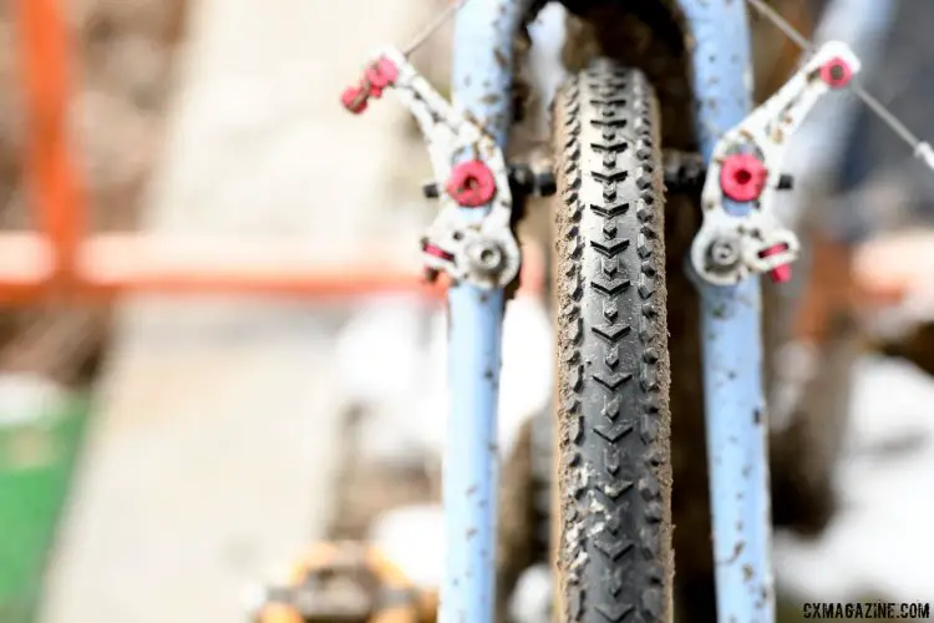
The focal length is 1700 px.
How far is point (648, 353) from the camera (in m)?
0.463
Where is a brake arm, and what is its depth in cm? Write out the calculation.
Pixel: (761, 178)
Opposite edges: (714, 283), (826, 44)
Size in the image = √((826 - 714)² + (283 - 44)²) = 264 px
Actual size ≈ 8.0 cm
Distance from the camera = focal length × actual size / size in the image = 1700 × 8.0 / 264 = 51.5 cm
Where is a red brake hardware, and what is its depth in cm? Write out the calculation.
Pixel: (370, 85)
Opposite edges: (345, 107), (394, 64)
Size in the image = √((394 - 345)² + (107 - 64)²) = 65 px
Actual size ≈ 2.0 cm
Distance from the camera = focal length × actual size / size in the image = 1700 × 2.0 / 65 = 52.3 cm
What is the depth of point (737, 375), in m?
0.540
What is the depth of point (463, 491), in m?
0.542
